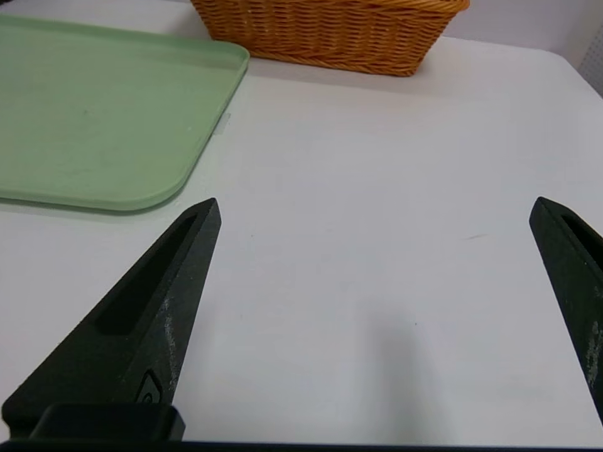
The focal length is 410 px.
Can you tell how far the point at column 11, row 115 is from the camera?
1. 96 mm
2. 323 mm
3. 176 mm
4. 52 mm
2
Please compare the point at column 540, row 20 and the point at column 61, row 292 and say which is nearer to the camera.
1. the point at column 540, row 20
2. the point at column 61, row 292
2
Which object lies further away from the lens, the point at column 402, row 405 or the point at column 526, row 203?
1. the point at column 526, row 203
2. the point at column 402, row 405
1
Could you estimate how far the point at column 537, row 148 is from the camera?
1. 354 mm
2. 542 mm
1
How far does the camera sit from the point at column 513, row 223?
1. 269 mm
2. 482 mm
1
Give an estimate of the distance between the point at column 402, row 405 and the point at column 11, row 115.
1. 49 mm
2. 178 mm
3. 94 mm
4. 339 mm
4
